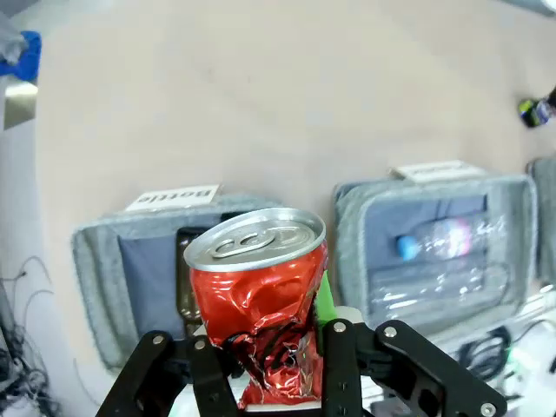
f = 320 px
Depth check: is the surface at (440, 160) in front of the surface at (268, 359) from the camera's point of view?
No.
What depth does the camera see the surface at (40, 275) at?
Around 113.7 cm.
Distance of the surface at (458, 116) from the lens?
Around 42.5 cm.
